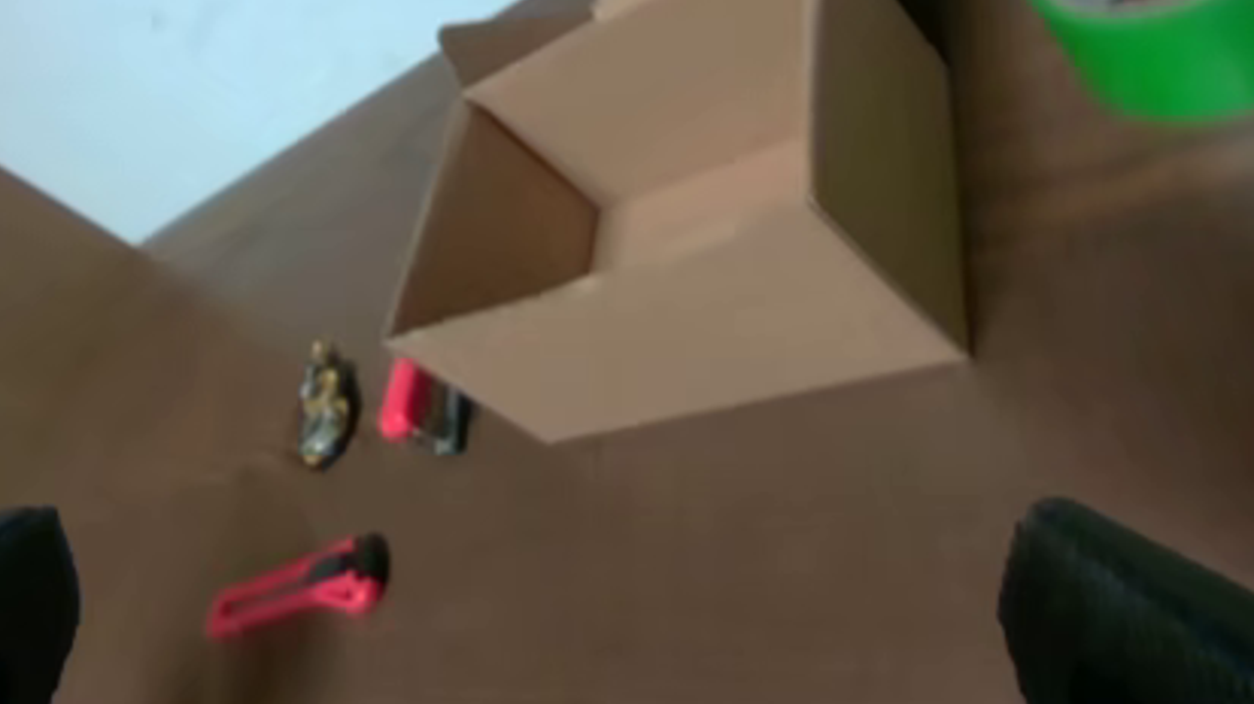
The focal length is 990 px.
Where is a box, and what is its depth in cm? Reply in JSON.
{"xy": [684, 256], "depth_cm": 29.0}
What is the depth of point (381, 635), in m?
0.45
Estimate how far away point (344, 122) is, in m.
0.83
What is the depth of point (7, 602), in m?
0.09
